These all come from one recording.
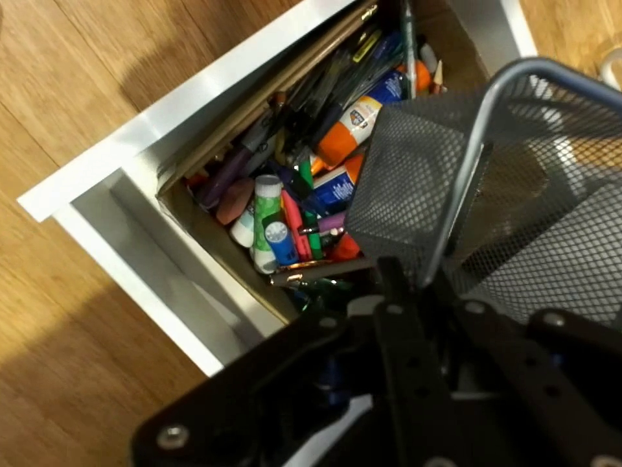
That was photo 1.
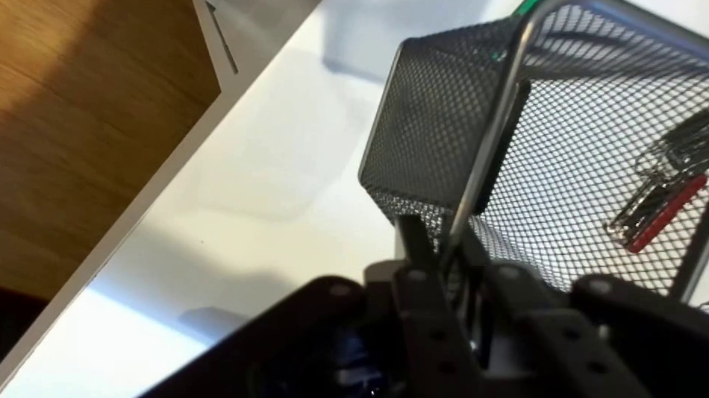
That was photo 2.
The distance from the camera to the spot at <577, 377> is 0.09 m.
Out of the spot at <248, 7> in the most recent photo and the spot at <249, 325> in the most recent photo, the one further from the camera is the spot at <248, 7> in the most recent photo.
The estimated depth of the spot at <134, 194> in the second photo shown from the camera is 1.15 m.
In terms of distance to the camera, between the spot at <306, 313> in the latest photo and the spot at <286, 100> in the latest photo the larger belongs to the spot at <286, 100> in the latest photo.
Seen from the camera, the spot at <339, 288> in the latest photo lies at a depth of 0.12 m.
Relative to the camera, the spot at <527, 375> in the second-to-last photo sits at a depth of 0.09 m.
